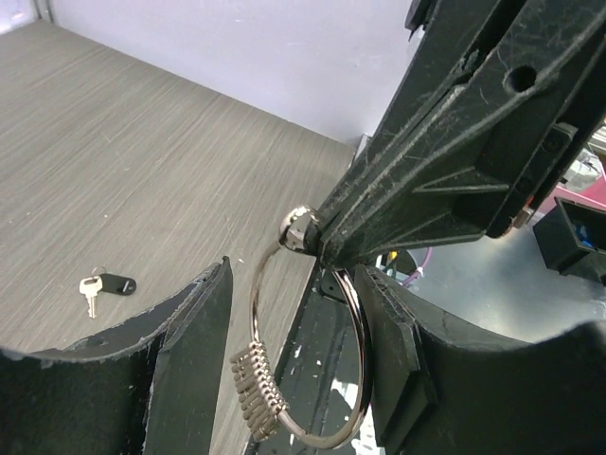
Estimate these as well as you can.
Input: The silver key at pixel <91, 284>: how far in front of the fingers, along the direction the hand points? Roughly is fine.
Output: 15 centimetres
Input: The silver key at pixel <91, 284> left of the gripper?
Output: yep
